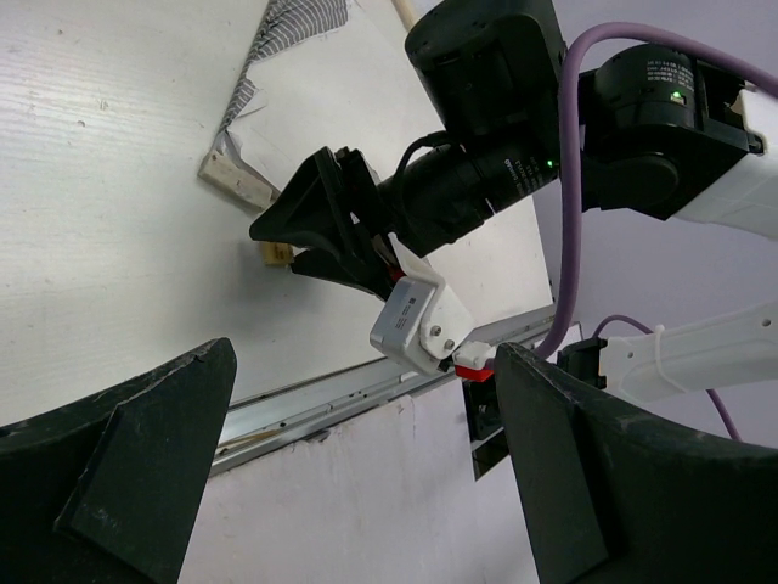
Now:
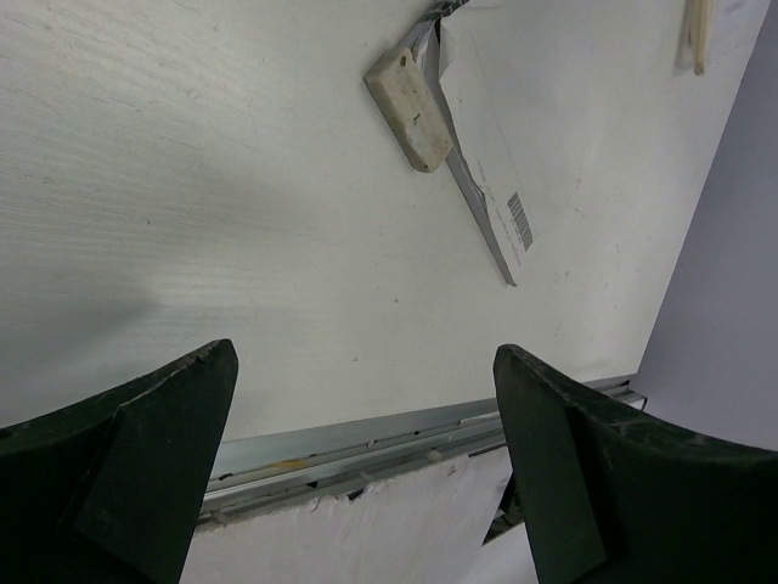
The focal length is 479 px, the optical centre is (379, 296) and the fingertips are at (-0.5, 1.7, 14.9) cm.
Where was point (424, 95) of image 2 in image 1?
[237, 169]
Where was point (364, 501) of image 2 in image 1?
[332, 441]
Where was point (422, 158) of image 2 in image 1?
[255, 204]
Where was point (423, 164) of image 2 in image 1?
[258, 207]
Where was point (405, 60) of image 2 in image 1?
[215, 156]
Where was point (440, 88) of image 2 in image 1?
[244, 161]
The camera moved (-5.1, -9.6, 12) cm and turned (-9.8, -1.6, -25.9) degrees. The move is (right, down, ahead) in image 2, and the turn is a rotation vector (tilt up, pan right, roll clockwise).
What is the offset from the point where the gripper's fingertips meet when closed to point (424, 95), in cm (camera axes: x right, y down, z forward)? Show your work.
In image 1: (237, 169)
Lens distortion: small
Corrected for the turn = (237, 169) rotated by (9.8, 1.6, 25.9) degrees = (334, 29)
Shift in x = 334 - 424 = -90 px
Pixels from centre = 334 - 379 = -45 px
Depth = (focal length * move right - pixels from centre * move ahead) / shift = (479 * (-5.1) - (-45) * 12) / (-90) = (-2442.9 - (-540)) / (-90) = -1902.9 / (-90) = 21.1 cm
Right of the camera = (x - centre x) * depth / focal length = (424 - 379) * 21.1 / 479 = 2.0 cm
Down from the camera = (y - centre y) * depth / focal length = (95 - 296) * 21.1 / 479 = -8.9 cm
From the fingertips = (right, down, depth) - fingertips = (2.0, -8.9, 21.1) - (-0.5, 1.7, 14.9) = (2.5, -10.6, 6.2) cm
Between the fingers? no
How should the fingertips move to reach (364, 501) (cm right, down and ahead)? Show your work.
In image 1: (332, 441)
Lens distortion: small
Corrected for the turn = (332, 441) rotated by (9.8, 1.6, 25.9) degrees = (308, 327)
Shift in y = 327 - 501 = -174 px
Pixels from centre = 327 - 296 = 31 px
Depth = (focal length * move down - pixels from centre * move ahead) / shift = (479 * (-9.6) - 31 * 12) / (-174) = (-4598.4 - 372) / (-174) = -4970.4 / (-174) = 28.6 cm
Right of the camera = (x - centre x) * depth / focal length = (364 - 379) * 28.6 / 479 = -0.9 cm
Down from the camera = (y - centre y) * depth / focal length = (501 - 296) * 28.6 / 479 = 12.2 cm
From the fingertips = (right, down, depth) - fingertips = (-0.9, 12.2, 28.6) - (-0.5, 1.7, 14.9) = (-0.4, 10.5, 13.7) cm
Between the fingers? no
